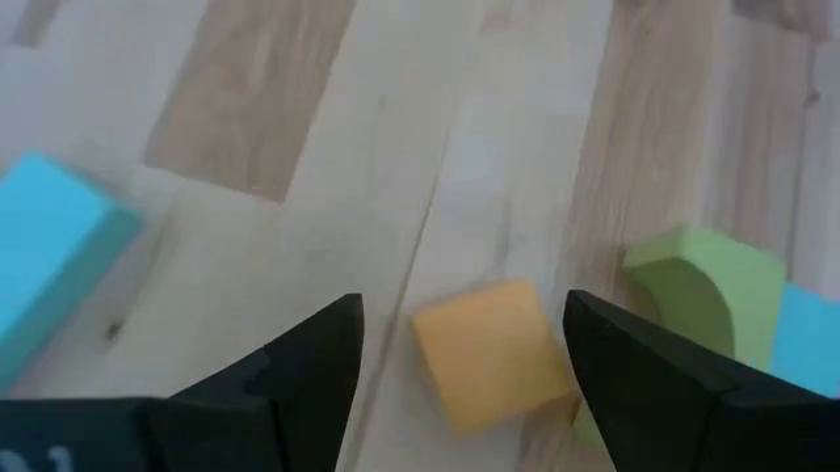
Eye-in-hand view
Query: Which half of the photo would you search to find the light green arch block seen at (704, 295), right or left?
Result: right
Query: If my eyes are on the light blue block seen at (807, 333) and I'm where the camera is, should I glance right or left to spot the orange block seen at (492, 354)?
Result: left
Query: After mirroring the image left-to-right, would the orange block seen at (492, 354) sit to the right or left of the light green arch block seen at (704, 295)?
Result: right
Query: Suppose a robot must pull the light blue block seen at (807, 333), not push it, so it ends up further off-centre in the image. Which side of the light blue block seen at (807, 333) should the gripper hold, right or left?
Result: right
